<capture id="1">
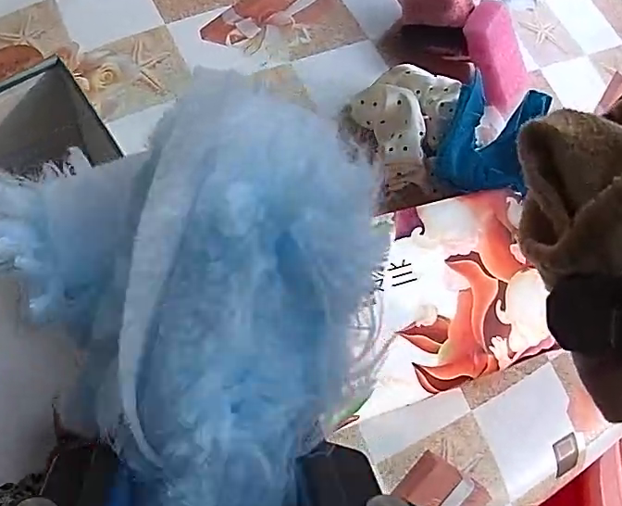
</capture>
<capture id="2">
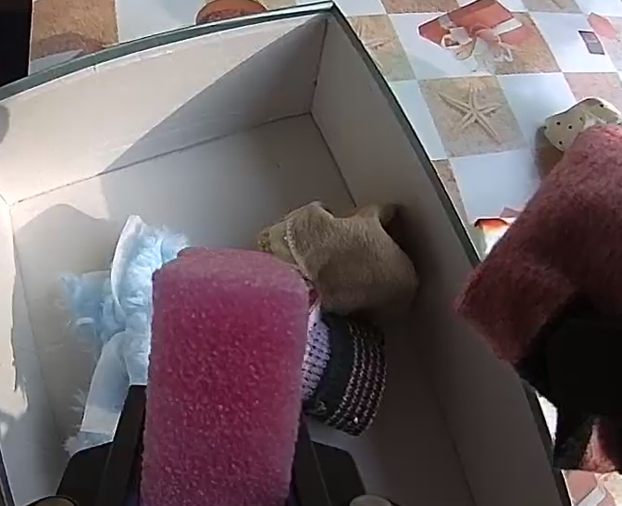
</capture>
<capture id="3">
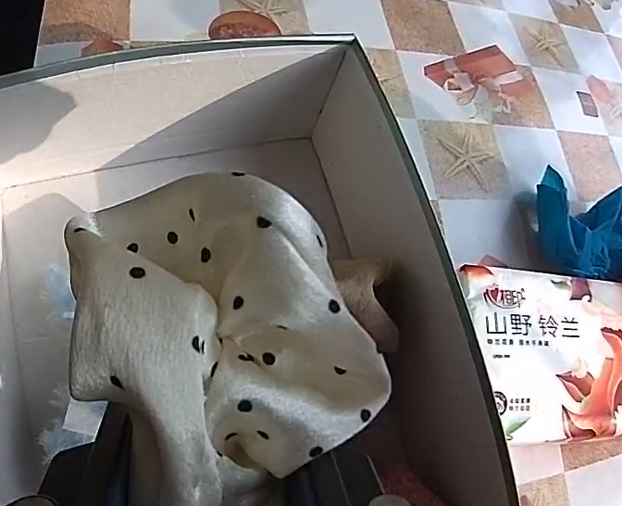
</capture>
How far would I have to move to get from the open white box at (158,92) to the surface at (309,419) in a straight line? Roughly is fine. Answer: Close to 0.23 meters.
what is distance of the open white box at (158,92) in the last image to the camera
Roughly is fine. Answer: 0.28 meters or so.
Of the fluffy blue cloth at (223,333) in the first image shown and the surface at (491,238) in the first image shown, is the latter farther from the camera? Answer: yes
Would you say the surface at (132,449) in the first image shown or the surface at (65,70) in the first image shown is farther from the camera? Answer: It's the surface at (65,70) in the first image shown.
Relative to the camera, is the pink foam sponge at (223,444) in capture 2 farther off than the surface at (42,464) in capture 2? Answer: no
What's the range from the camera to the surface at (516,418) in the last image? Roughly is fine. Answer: Estimated at 0.27 meters.
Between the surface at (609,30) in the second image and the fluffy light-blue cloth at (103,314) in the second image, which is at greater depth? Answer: The surface at (609,30) in the second image sits farther back.
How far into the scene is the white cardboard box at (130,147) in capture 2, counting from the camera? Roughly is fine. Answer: Roughly 0.32 meters.
